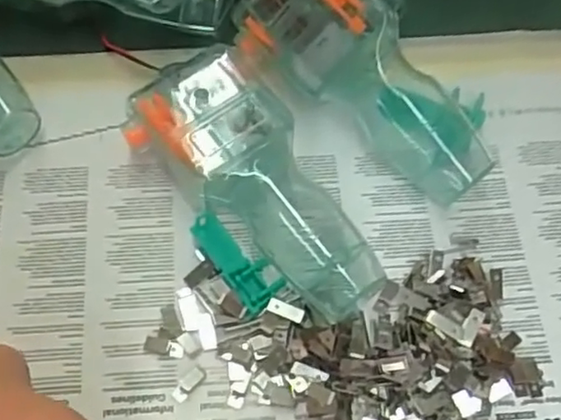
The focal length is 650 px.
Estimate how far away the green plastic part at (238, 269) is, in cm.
25.2
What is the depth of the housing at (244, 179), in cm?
25.5
